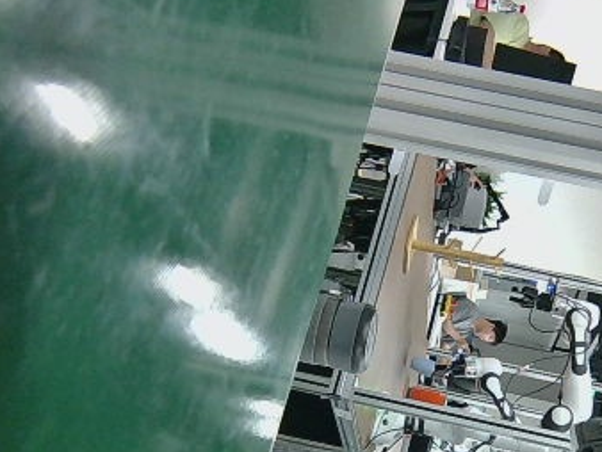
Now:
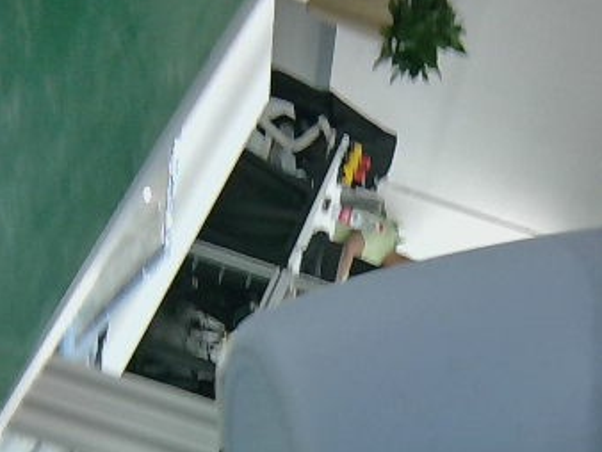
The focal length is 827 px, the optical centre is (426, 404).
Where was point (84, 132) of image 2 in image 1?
out of view
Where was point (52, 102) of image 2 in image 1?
out of view
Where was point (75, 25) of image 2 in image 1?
out of view
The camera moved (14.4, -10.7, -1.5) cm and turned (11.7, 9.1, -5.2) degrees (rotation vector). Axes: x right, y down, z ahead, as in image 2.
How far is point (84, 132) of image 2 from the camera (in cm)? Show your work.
In image 1: out of view, so can't triangulate
Estimated depth ≈ 37.4 cm
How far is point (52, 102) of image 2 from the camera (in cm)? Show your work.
In image 1: out of view, so can't triangulate
Estimated depth ≈ 33.7 cm
